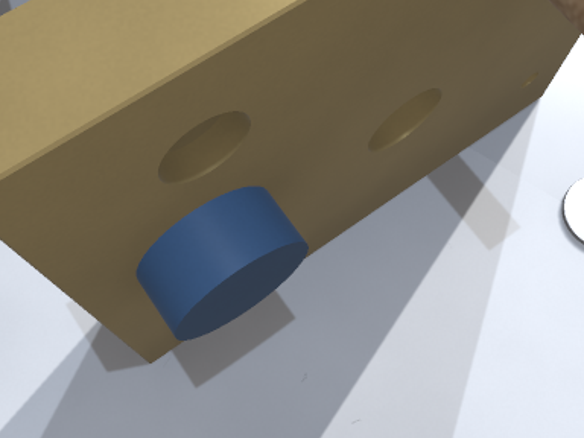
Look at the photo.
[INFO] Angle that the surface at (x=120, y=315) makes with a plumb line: 0°
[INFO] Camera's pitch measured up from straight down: 20°
